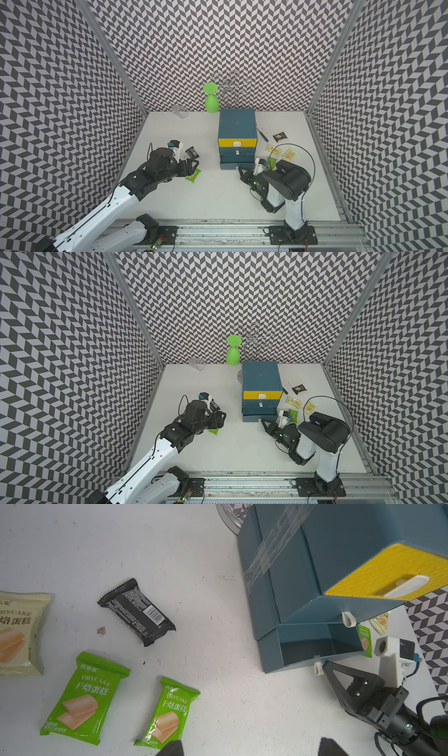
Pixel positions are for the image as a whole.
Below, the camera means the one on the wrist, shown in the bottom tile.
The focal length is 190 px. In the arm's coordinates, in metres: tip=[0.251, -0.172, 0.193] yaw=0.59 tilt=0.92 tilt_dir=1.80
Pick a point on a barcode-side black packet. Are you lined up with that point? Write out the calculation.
Barcode-side black packet: pixel (136, 612)
Going straight down, the gripper lands at: (177, 719)
Gap right in the picture ≈ -0.068 m
Gap up in the picture ≈ 0.127 m
Picture right, in the arm's axes = (cos(yaw), sin(yaw)) = (cos(0.59), sin(0.59)) = (0.831, 0.556)
Picture up, in the arm's axes = (-sin(yaw), cos(yaw)) = (-0.556, 0.831)
Move = gap right × picture right + gap up × picture up = -0.068 × (0.831, 0.556) + 0.127 × (-0.556, 0.831) = (-0.127, 0.068) m
Target = tip + move = (0.251, -0.172) + (-0.127, 0.068) = (0.124, -0.104) m
Length of the move = √((-0.127)² + 0.068²) = 0.144 m
Lined up (within 0.02 m)? 0.144 ≥ 0.02, so no
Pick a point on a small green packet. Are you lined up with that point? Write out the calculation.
Small green packet: pixel (167, 713)
Going straight down, the gripper lands at: (177, 719)
Gap right in the picture ≈ -0.013 m
Gap up in the picture ≈ 0.008 m
Picture right, in the arm's axes = (cos(yaw), sin(yaw)) = (cos(0.59), sin(0.59)) = (0.831, 0.556)
Picture up, in the arm's axes = (-sin(yaw), cos(yaw)) = (-0.556, 0.831)
Move = gap right × picture right + gap up × picture up = -0.013 × (0.831, 0.556) + 0.008 × (-0.556, 0.831) = (-0.015, -0.001) m
Target = tip + move = (0.251, -0.172) + (-0.015, -0.001) = (0.236, -0.173) m
Length of the move = √((-0.015)² + (-0.001)²) = 0.015 m
Lined up (within 0.02 m)? 0.015 < 0.02, so yes
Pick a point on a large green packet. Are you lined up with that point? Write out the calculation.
Large green packet: pixel (84, 699)
Going straight down, the gripper lands at: (177, 719)
Gap right in the picture ≈ -0.102 m
Gap up in the picture ≈ 0.022 m
Picture right, in the arm's axes = (cos(yaw), sin(yaw)) = (cos(0.59), sin(0.59)) = (0.831, 0.556)
Picture up, in the arm's axes = (-sin(yaw), cos(yaw)) = (-0.556, 0.831)
Move = gap right × picture right + gap up × picture up = -0.102 × (0.831, 0.556) + 0.022 × (-0.556, 0.831) = (-0.097, -0.038) m
Target = tip + move = (0.251, -0.172) + (-0.097, -0.038) = (0.154, -0.210) m
Length of the move = √((-0.097)² + (-0.038)²) = 0.104 m
Lined up (within 0.02 m)? 0.104 ≥ 0.02, so no
